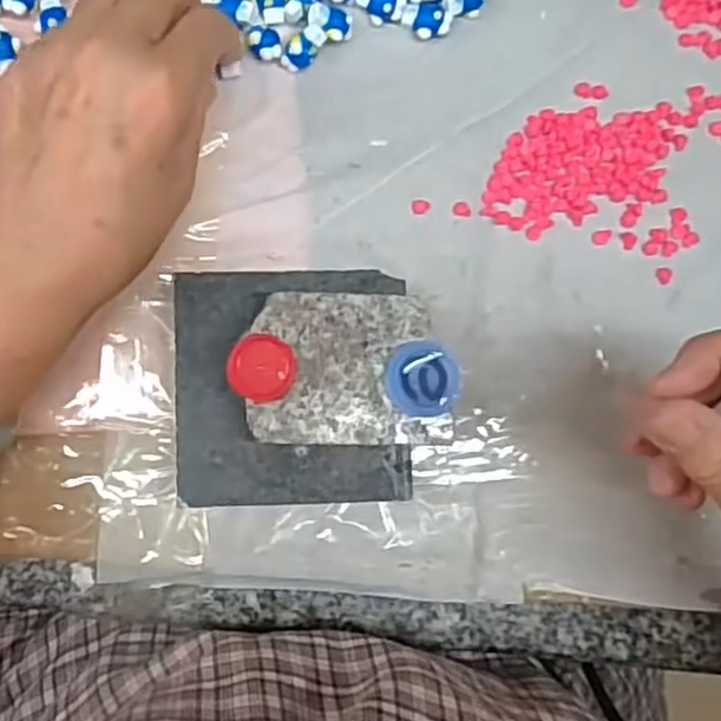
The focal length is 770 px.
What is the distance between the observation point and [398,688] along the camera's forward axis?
0.887ft

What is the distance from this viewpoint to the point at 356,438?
0.306m

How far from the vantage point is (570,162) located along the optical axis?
0.365 metres

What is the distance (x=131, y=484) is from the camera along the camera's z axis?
1.058 feet

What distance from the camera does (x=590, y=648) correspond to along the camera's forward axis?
0.364 metres

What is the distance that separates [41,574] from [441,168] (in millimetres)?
254

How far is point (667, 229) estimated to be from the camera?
1.212 feet

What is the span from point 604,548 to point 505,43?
235mm

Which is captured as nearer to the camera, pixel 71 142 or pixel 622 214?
pixel 71 142

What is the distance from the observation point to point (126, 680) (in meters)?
0.302

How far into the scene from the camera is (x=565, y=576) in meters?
0.363

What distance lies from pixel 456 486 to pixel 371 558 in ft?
0.163

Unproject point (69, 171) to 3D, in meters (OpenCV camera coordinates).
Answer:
(-0.101, -0.065, 0.253)

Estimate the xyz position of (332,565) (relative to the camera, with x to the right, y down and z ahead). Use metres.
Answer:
(-0.014, 0.091, 0.340)

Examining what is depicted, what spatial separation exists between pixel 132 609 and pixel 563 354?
0.728 ft

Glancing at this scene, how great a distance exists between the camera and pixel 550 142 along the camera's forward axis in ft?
1.194

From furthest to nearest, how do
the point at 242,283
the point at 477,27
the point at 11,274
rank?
the point at 477,27, the point at 242,283, the point at 11,274

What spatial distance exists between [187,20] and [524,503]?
0.246 m

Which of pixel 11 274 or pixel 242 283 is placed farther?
pixel 242 283

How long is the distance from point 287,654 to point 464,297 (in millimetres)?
171

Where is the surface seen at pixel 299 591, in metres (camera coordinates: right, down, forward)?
(-0.029, 0.104, 0.341)

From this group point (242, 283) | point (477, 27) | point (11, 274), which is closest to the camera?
point (11, 274)
